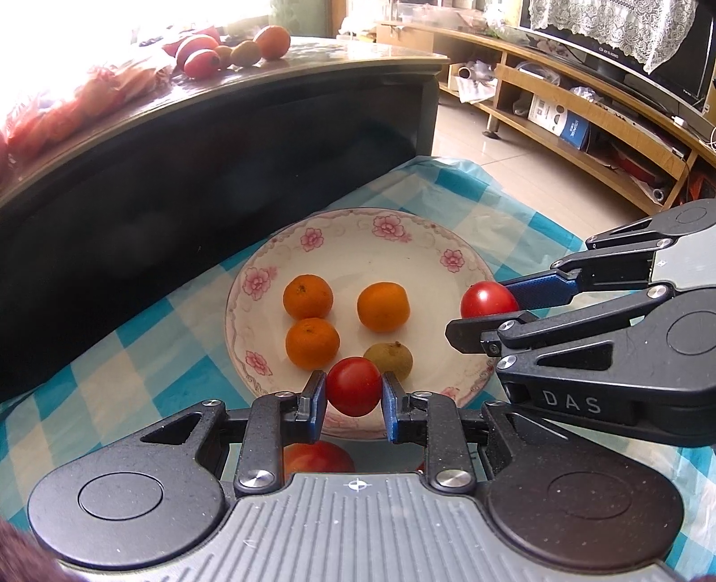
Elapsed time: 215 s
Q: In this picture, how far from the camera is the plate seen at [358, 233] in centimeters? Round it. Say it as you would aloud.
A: Twenty-six centimetres.
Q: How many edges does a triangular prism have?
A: Nine edges
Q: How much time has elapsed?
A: 215 s
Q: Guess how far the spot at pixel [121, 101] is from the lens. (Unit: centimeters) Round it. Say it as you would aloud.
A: Eighteen centimetres.
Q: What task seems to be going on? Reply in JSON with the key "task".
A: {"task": "picking up or placing small fruits and tomatoes with grippers over a plate"}
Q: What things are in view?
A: There are grippers, a floral plate with small fruits, red tomatoes, a checked tablecloth, more produce on a ledge, and a wooden stand with a screen.
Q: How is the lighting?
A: Bright, overexposed at upper left
